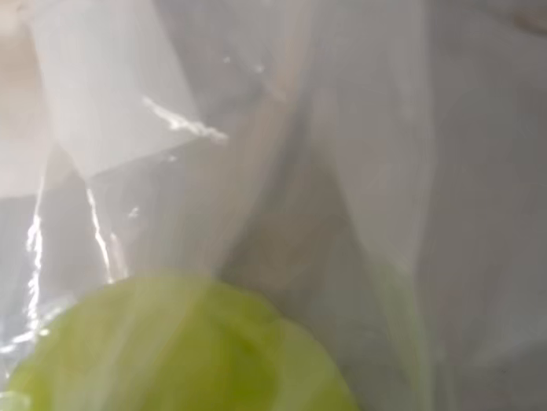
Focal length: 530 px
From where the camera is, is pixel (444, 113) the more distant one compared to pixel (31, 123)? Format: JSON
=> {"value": false}
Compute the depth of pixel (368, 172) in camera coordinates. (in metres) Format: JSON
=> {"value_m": 0.089}
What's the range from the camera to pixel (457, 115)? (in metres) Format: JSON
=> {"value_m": 0.081}
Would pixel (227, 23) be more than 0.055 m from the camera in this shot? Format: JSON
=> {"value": true}
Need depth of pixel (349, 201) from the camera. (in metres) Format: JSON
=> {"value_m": 0.091}
